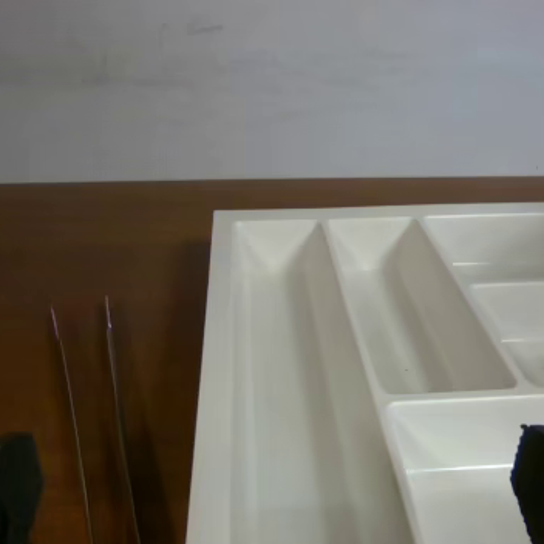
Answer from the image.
Do I correct left or right to get aligned with the thin steel utensil handle at (110, 333)? Left
The thin steel utensil handle at (110, 333): how far in front of the fingers, along the direction the hand points? Roughly is fine. Around 246 mm
is the white tray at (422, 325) left of the jaws
Return a boolean. False
